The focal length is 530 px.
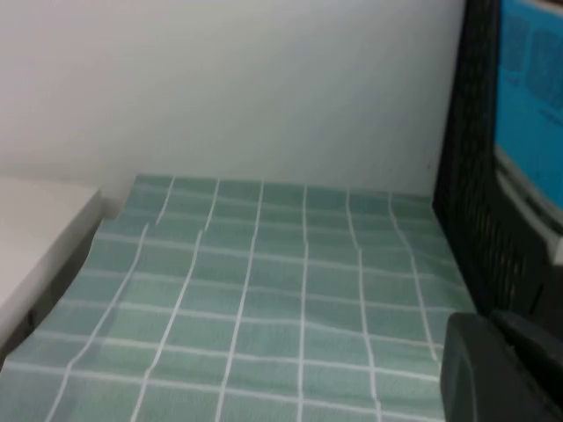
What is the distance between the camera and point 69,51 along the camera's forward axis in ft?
1.871

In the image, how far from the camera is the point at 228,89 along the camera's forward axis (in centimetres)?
59.1

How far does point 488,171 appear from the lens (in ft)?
1.514

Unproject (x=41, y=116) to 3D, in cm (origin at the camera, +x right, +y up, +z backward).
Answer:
(-27.1, 11.3, -60.6)

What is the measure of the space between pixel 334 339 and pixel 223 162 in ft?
0.979

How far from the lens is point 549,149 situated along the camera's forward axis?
1.157 feet

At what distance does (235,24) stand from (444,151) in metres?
0.268

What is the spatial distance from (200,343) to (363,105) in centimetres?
33.7

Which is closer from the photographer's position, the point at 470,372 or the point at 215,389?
the point at 470,372

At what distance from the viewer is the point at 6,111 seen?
1.977 feet

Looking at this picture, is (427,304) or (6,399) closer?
(6,399)

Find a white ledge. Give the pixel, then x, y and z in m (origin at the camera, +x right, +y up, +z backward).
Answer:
[35, 237], at (-0.232, -0.020, -0.506)

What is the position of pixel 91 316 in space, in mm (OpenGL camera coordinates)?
(-146, -76, -409)

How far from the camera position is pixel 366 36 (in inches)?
22.19

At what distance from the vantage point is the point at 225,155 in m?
0.630

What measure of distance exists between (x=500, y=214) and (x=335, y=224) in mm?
193

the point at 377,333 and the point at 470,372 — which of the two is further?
the point at 377,333

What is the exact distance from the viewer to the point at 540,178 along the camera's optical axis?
14.38 inches
